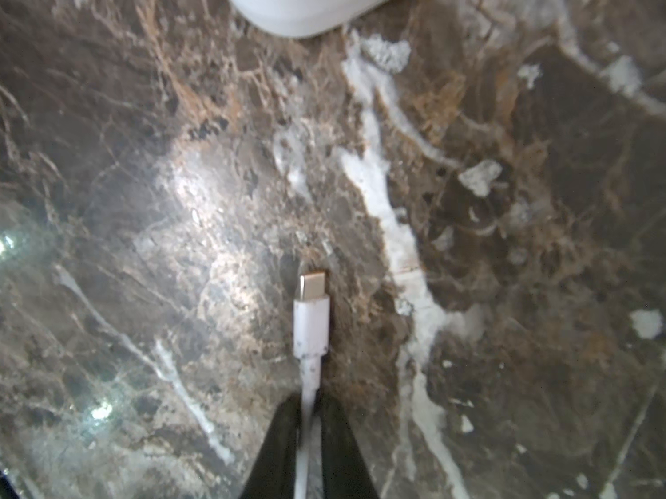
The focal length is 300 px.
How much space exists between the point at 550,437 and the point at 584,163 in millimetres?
78

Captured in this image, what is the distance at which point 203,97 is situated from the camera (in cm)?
7.9

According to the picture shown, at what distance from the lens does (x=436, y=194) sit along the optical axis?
0.085 meters

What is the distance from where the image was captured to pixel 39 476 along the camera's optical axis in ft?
0.335

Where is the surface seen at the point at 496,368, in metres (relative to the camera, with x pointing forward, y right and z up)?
(0.096, 0.049, -0.034)

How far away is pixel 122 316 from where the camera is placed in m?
0.090

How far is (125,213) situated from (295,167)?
53 mm

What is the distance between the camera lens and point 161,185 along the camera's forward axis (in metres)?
0.083

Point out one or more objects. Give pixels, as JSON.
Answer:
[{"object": "charging cable", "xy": [311, 324]}]

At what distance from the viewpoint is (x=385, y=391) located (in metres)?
0.097

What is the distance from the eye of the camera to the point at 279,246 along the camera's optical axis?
8.7 cm

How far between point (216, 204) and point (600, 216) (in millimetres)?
106

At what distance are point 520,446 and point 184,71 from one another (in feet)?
0.479

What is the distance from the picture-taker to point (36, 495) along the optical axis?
0.104 m

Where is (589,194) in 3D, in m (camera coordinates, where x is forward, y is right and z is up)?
(0.086, 0.068, 0.014)
